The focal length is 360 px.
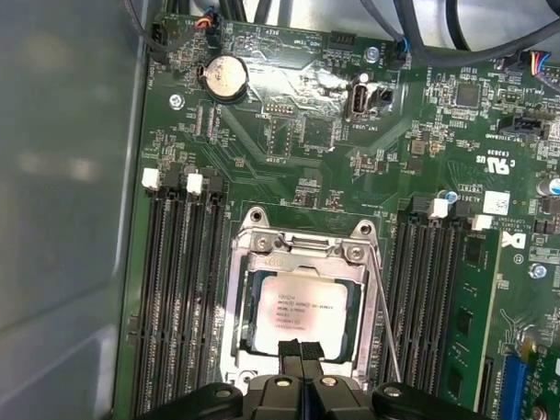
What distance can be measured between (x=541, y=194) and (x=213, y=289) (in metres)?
0.18

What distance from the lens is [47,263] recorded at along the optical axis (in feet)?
0.40

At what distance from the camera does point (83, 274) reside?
0.486ft

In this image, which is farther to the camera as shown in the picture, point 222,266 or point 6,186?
point 222,266

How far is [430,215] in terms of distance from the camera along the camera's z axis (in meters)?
0.17

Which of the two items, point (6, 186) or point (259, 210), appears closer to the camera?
point (6, 186)

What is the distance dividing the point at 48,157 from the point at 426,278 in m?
0.17

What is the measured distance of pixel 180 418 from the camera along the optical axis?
93 mm

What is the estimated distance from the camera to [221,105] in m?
0.19

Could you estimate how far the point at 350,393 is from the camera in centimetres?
10.7

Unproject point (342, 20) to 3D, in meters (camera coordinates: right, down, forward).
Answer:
(0.034, -0.104, 0.200)

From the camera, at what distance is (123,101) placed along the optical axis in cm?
16.9

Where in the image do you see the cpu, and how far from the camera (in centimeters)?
[302,310], 18.0 centimeters

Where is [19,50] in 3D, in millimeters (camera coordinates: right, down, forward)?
(-72, -44, 100)

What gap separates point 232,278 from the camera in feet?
0.61

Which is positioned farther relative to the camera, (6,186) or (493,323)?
(493,323)

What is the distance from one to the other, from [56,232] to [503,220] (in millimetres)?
206

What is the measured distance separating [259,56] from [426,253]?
0.13 m
